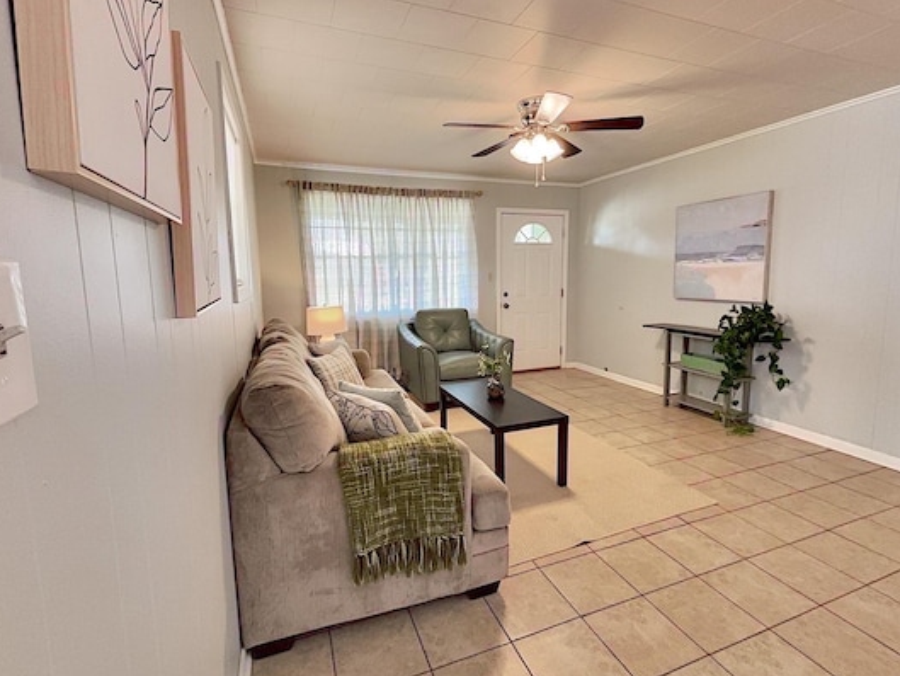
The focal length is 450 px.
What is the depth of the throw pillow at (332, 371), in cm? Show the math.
Edges: (312, 371), (355, 358)
True size ~ 26.4 cm
Apparent size = sqrt((355 - 312)**2 + (371 - 358)**2) = 45 px
Distance = focal length * true size / apparent size = 450 * 26.4 / 45 = 264.0 cm
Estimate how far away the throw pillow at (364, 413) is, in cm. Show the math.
Edges: (329, 397), (407, 432)
True size ~ 34.6 cm
Apparent size = sqrt((407 - 329)**2 + (432 - 397)**2) = 85 px
Distance = focal length * true size / apparent size = 450 * 34.6 / 85 = 183.2 cm
